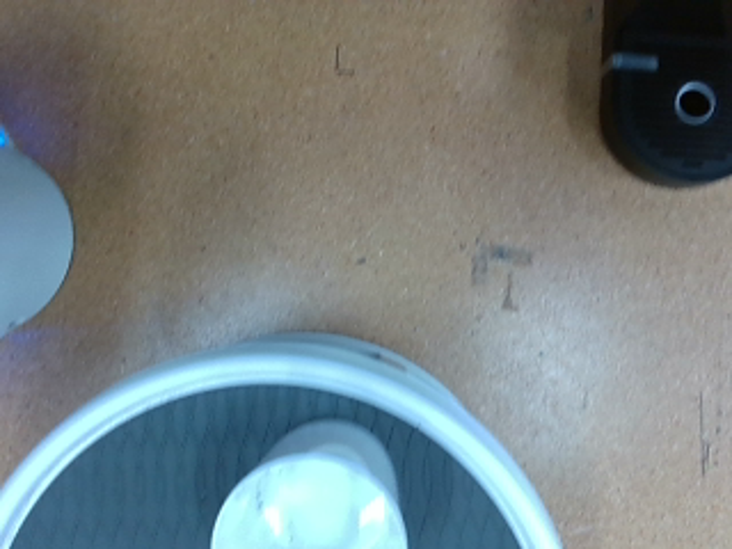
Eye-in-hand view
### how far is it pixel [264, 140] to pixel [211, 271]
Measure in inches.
Looks like 4.2 inches.

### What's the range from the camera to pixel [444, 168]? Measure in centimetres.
52.7 centimetres from the camera.

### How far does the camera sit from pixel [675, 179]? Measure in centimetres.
49.9 centimetres, roughly.

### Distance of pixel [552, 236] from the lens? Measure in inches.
20.6 inches.

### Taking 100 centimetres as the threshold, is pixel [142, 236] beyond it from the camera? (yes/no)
no

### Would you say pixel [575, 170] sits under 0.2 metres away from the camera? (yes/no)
no

